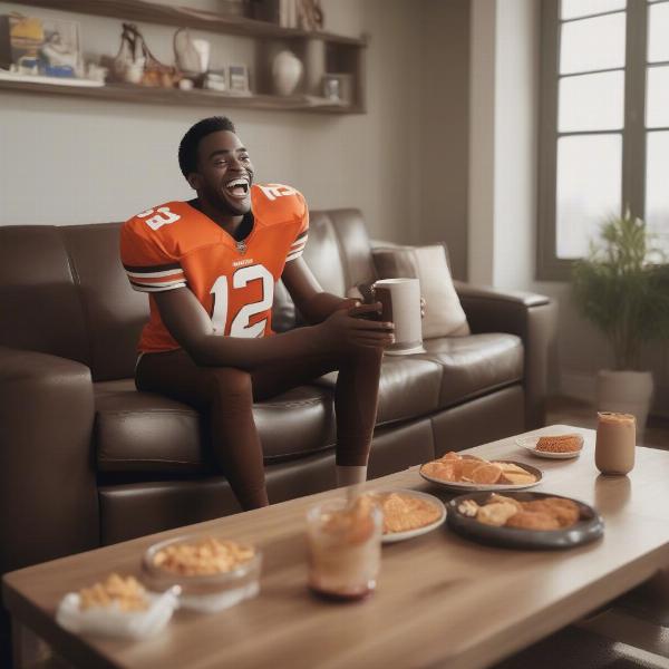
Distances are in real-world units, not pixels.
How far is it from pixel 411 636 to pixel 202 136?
5.20ft

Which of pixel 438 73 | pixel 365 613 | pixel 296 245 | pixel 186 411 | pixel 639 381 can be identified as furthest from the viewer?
pixel 438 73

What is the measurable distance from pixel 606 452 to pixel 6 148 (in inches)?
93.0

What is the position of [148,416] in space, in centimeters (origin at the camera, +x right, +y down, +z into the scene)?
(-44, 19, 208)

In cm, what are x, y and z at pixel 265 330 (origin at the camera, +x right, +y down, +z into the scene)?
(-19, -1, 246)

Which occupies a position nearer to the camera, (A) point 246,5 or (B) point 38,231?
(B) point 38,231

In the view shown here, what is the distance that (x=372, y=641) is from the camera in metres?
1.08

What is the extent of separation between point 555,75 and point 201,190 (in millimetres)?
2602

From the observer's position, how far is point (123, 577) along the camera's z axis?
126 centimetres

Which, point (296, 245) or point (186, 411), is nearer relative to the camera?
point (186, 411)

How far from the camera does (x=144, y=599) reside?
3.62 feet

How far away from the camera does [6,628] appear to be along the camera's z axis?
1950mm

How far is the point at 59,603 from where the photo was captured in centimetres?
118

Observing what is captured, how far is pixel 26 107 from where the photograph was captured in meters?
3.16

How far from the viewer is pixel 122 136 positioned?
3.46m

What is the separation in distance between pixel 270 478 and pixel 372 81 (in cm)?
271

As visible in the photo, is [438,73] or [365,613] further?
[438,73]

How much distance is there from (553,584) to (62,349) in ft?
5.63

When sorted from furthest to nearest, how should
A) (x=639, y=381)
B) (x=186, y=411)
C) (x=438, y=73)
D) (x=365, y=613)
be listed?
(x=438, y=73)
(x=639, y=381)
(x=186, y=411)
(x=365, y=613)

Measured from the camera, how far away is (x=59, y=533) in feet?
6.52

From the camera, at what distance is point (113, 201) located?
3.47 meters

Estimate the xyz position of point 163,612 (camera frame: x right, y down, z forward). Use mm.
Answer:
(-210, 342, 1088)

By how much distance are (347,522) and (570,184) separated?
351cm
